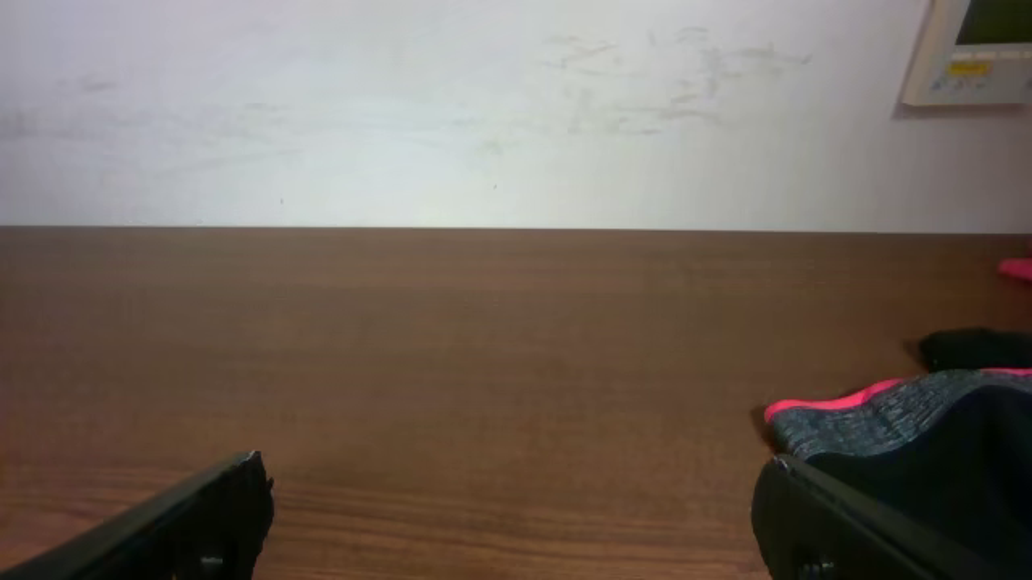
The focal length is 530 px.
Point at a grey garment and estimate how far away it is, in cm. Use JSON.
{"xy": [868, 429], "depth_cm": 31.5}
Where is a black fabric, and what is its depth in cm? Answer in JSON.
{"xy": [973, 348], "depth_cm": 37.1}
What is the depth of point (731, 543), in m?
0.267
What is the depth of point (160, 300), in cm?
50.3
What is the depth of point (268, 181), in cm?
62.9
